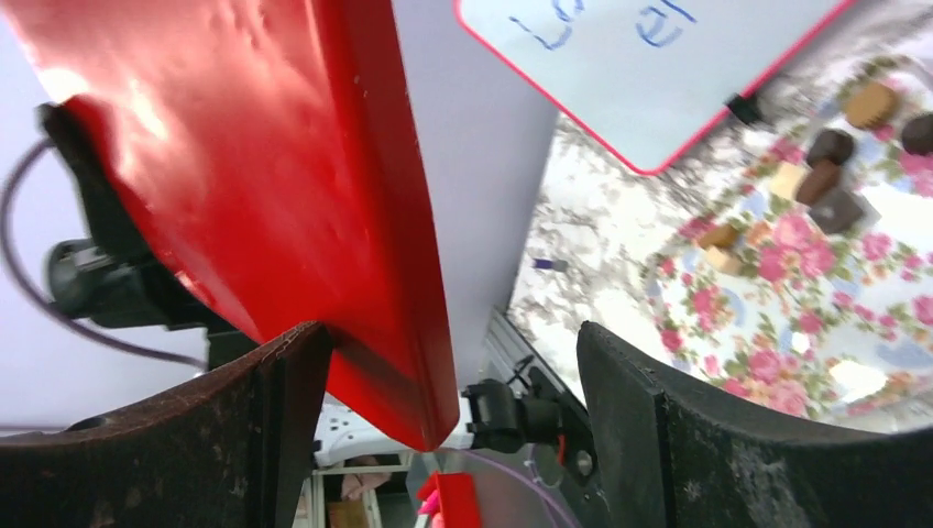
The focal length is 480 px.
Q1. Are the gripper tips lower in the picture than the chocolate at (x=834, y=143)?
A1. yes

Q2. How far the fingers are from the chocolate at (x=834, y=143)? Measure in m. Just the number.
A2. 0.368

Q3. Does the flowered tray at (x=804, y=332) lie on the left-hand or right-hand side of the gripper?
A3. right

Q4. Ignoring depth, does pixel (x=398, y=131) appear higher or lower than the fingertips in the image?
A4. higher

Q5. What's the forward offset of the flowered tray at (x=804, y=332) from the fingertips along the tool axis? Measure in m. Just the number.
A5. 0.122

